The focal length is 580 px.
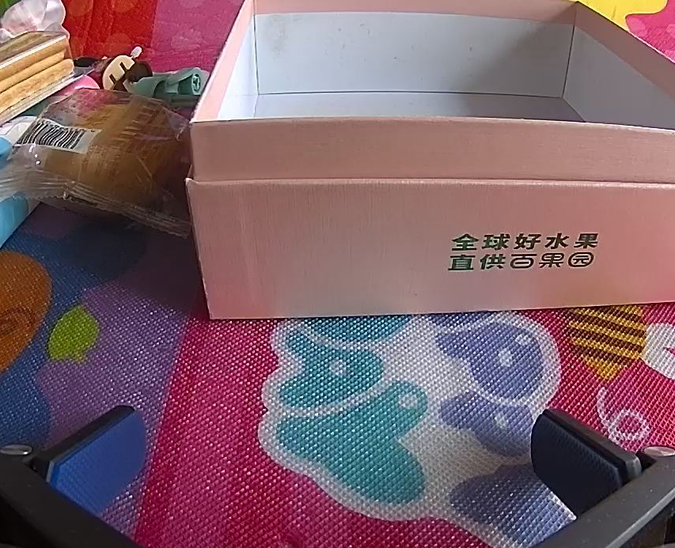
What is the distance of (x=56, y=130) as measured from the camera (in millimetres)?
208

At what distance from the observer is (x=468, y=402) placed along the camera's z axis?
161 millimetres

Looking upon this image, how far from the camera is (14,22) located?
1.053ft

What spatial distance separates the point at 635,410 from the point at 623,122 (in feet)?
0.559

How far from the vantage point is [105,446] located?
10.8 cm

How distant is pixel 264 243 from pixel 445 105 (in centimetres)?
19.7

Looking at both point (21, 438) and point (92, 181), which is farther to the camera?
point (92, 181)

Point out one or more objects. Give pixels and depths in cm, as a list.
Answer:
- open pink cardboard box (479, 232): 16.7 cm

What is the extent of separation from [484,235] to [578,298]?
47 mm

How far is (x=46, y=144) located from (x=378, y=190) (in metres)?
0.131

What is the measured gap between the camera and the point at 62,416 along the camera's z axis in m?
0.154

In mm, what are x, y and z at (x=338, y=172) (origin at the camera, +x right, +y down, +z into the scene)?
(0, -27, 155)

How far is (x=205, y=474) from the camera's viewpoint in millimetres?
142

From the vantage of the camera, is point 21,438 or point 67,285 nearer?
point 21,438

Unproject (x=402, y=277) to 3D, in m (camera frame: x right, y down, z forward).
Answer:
(0.019, 0.001, 0.176)

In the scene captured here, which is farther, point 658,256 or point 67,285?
point 67,285

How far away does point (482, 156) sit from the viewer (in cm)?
15.3

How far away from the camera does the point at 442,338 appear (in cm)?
18.2
